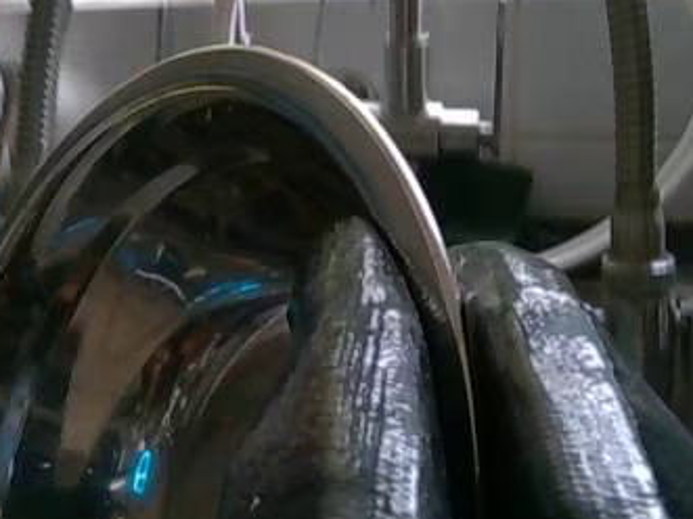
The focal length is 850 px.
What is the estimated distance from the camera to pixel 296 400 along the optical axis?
0.063 meters

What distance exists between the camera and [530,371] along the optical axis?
67 mm

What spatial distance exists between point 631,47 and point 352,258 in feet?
0.728

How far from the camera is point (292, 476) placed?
5.8 cm

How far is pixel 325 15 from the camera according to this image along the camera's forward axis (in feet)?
1.470

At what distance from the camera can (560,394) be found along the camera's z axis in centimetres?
6.4

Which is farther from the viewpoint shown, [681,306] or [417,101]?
[417,101]

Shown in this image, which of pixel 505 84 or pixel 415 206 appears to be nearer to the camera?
pixel 415 206

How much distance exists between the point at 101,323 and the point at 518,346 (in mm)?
125

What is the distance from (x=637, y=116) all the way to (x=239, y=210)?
0.559 ft

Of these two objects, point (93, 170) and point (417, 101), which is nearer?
point (93, 170)

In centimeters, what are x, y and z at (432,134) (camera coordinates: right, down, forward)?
(4.4, -6.4, 42.7)

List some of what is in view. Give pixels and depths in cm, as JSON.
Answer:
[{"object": "bowl", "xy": [95, 459], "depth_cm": 17.8}]

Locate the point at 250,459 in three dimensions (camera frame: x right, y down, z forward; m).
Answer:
(-0.007, 0.015, 0.062)

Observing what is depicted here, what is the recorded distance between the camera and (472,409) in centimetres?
7.3

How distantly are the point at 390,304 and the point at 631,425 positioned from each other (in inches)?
0.87

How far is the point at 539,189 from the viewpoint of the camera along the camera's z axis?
1.519 feet

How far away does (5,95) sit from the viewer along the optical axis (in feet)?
1.691
